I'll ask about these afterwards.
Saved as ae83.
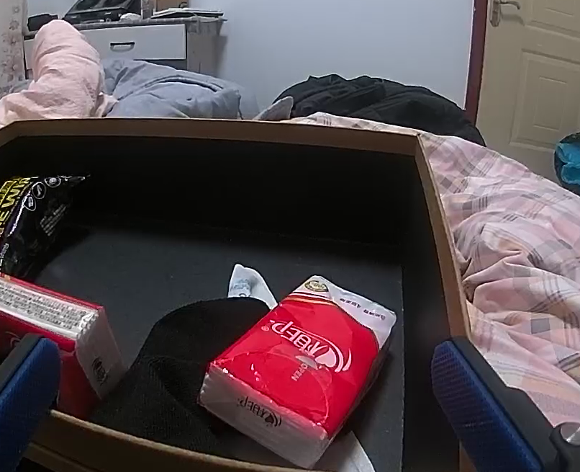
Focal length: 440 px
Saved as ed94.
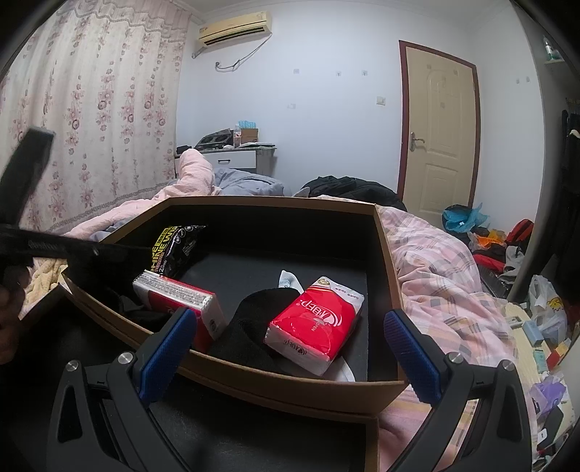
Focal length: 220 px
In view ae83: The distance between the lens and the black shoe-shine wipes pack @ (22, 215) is 286 mm.
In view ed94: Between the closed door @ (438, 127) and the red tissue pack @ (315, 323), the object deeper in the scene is the closed door.
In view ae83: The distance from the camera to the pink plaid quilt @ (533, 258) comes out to 375 mm.
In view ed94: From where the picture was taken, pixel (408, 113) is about 1640 mm away.
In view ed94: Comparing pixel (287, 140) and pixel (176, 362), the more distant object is pixel (287, 140).
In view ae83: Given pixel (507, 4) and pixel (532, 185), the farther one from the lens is pixel (507, 4).
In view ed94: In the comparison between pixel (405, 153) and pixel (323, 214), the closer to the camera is pixel (323, 214).
